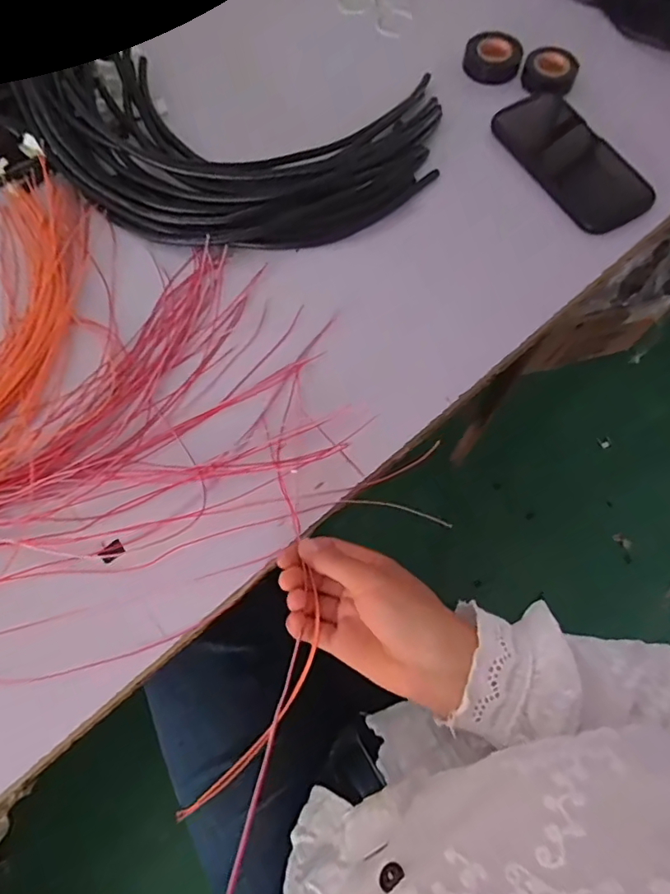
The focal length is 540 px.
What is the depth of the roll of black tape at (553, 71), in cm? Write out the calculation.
Edge pixels: (522, 70), (578, 70)
Real size: about 6.1 cm
Size in pixels = 578 - 522 = 56 px
Depth = focal length * real size / size in pixels = 540 * 6.1 / 56 = 58.8 cm
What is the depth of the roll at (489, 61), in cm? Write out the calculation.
Edge pixels: (463, 58), (521, 58)
Real size: about 6.4 cm
Size in pixels = 521 - 463 = 58 px
Depth = focal length * real size / size in pixels = 540 * 6.4 / 58 = 59.6 cm
